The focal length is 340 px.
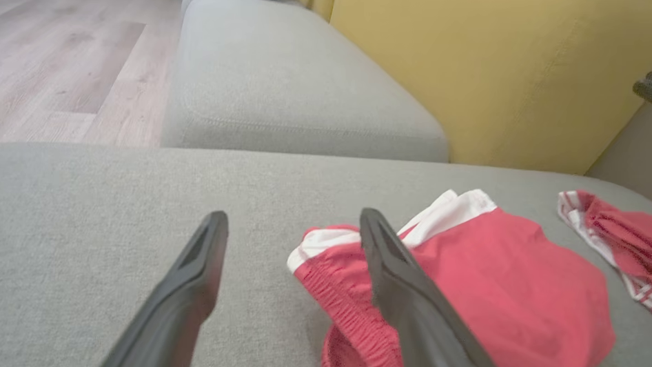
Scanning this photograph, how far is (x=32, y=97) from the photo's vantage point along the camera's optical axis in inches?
40.37

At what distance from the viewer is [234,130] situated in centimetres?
54.5

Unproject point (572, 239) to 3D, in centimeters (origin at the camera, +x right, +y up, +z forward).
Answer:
(28.2, -6.4, 40.7)

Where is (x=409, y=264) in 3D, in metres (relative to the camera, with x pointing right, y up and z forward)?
(0.020, -0.019, 0.082)

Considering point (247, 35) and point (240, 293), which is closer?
point (240, 293)

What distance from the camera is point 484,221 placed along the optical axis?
0.372 m

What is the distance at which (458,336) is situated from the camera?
0.064m

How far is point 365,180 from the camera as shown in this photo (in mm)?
413

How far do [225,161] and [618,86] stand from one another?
0.715 m

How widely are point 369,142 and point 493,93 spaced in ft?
0.880

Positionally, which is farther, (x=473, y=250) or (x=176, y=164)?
(x=176, y=164)

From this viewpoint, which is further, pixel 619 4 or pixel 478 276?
pixel 619 4

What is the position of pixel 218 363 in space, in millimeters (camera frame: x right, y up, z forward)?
(-65, -110, 196)

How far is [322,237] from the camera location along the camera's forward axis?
0.689 feet

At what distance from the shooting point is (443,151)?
2.399ft

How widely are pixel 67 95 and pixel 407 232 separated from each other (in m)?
1.303

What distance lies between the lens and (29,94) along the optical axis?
104.1 cm

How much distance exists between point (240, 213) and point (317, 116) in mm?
341

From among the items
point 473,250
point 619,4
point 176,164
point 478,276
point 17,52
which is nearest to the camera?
point 478,276

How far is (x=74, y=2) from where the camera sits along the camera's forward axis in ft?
6.609

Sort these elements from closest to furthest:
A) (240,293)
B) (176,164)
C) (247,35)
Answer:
(240,293)
(176,164)
(247,35)

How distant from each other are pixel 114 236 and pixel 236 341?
13.4 centimetres

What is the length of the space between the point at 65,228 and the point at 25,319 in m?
0.082
